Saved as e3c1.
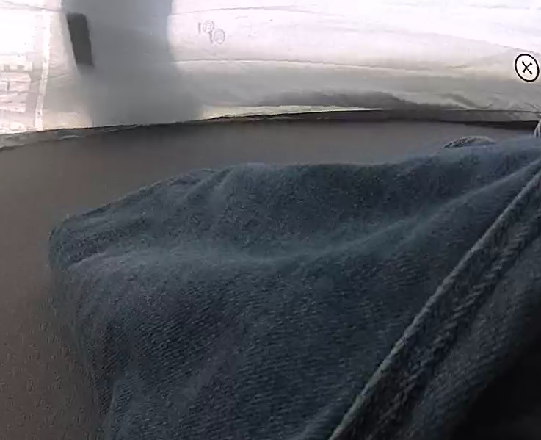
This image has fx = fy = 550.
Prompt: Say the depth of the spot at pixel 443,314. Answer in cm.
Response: approx. 9.9 cm

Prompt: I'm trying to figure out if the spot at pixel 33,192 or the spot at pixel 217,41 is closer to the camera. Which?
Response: the spot at pixel 33,192

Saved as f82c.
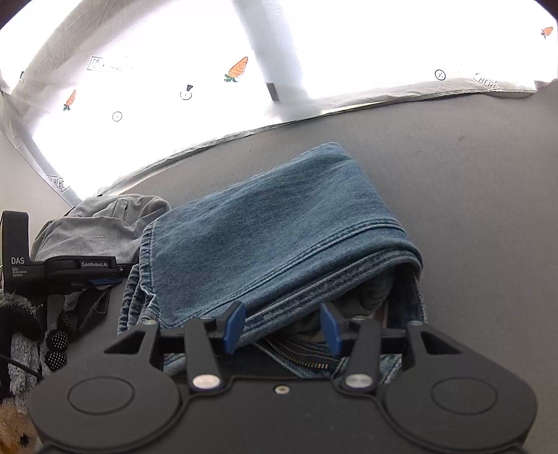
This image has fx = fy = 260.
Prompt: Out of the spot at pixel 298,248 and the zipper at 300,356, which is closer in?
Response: the zipper at 300,356

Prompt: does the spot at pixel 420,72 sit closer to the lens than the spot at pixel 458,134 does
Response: nope

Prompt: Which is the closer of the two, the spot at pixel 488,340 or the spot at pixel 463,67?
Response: the spot at pixel 488,340

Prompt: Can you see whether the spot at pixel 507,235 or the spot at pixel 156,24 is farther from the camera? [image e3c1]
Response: the spot at pixel 156,24

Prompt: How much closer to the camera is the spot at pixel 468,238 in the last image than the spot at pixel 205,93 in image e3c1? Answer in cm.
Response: 20.1 cm

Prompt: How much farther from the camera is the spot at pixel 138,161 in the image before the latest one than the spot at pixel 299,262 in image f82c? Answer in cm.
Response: 19.4 cm

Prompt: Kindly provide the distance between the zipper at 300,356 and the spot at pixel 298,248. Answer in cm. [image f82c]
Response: approx. 8.4 cm

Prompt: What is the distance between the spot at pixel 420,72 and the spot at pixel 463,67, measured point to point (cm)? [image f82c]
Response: approx. 12.8 cm

